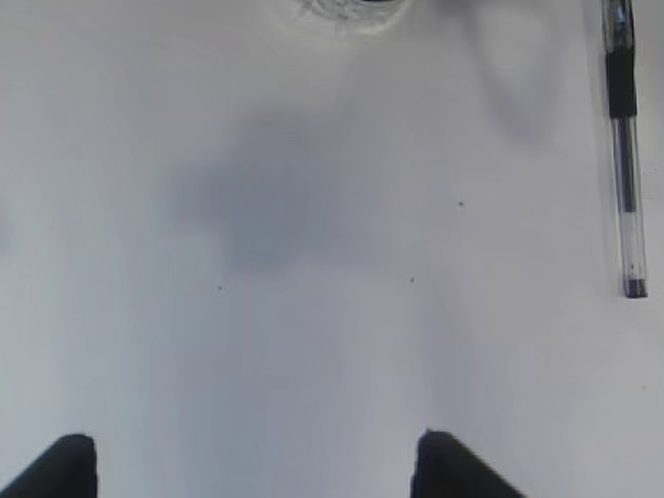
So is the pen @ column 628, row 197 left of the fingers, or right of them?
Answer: To center on the pen @ column 628, row 197, the arm must translate right.
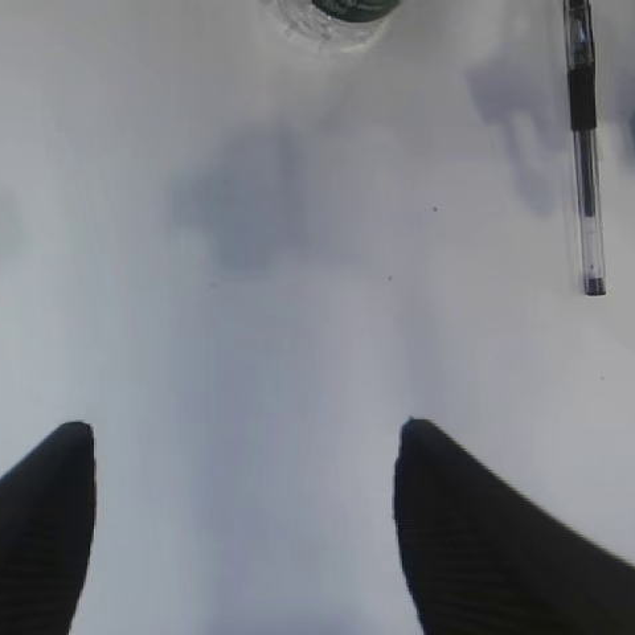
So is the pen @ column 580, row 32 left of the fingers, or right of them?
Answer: To center on the pen @ column 580, row 32, the arm must translate right.
